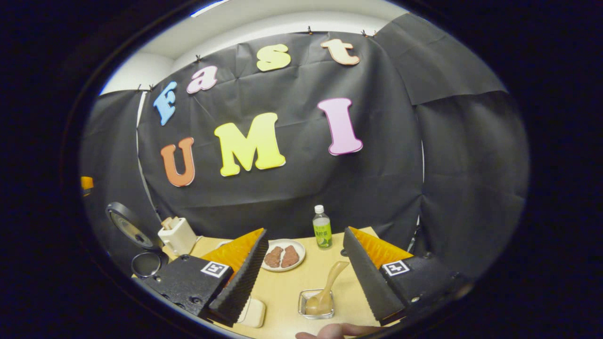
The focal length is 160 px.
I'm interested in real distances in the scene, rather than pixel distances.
Straight-line distance, point column 419, row 181 to point column 183, row 207? approx. 146 centimeters
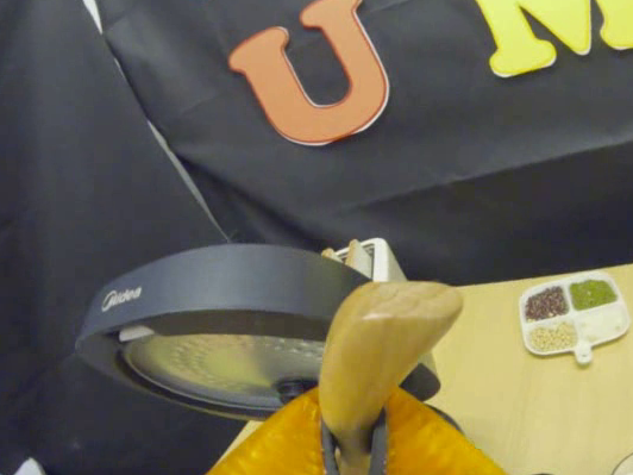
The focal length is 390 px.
Straight-line distance, point column 61, row 292 to point column 301, row 12? approx. 97 centimeters
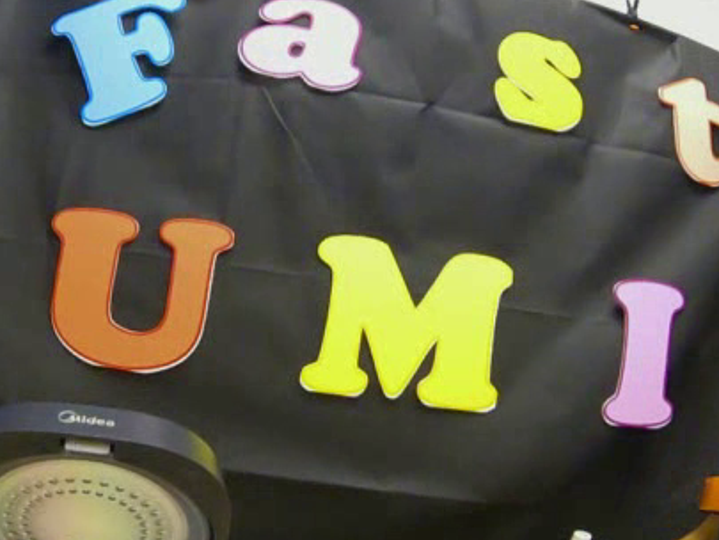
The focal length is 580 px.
Straight-line distance, point column 629, row 254 to point column 61, row 153? approx. 102 centimeters
